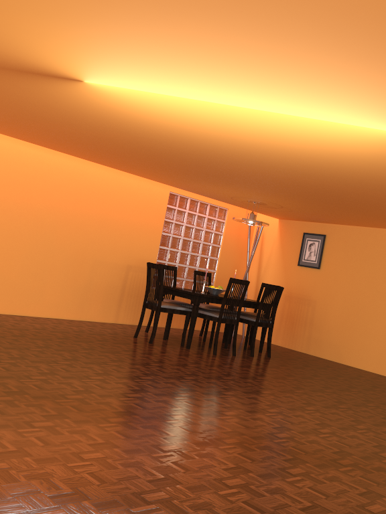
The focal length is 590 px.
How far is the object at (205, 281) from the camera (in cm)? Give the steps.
Edge pixels: (207, 267), (203, 293)
Physical size ≈ 28.5 cm
Size in the image = √((207 − 203)² + (293 − 267)²) = 26 px
Depth = focal length × physical size / size in the image = 590 × 28.5 / 26 = 646.7 cm
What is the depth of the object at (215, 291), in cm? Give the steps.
Edge pixels: (202, 288), (225, 290)
Physical size ≈ 25.3 cm
Size in the image = √((225 − 202)² + (290 − 288)²) = 23 px
Depth = focal length × physical size / size in the image = 590 × 25.3 / 23 = 649.0 cm
